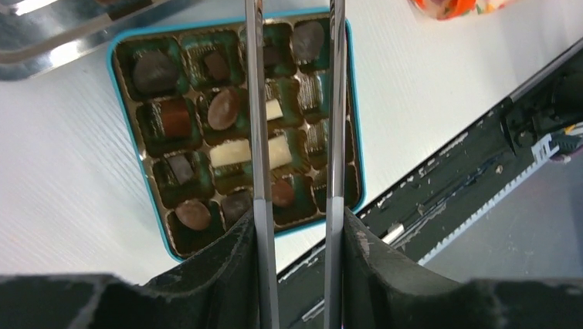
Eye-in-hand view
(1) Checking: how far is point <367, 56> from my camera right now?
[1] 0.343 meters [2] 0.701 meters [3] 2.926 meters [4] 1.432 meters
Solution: [1]
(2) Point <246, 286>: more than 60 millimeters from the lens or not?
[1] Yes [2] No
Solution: [1]
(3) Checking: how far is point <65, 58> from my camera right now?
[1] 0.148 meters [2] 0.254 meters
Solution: [2]
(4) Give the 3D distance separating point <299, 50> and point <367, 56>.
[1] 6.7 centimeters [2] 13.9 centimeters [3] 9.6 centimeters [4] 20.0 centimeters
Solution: [3]
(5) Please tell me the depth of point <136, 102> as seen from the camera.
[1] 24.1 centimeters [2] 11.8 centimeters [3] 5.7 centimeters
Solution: [1]
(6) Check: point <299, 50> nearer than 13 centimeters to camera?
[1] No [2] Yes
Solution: [1]
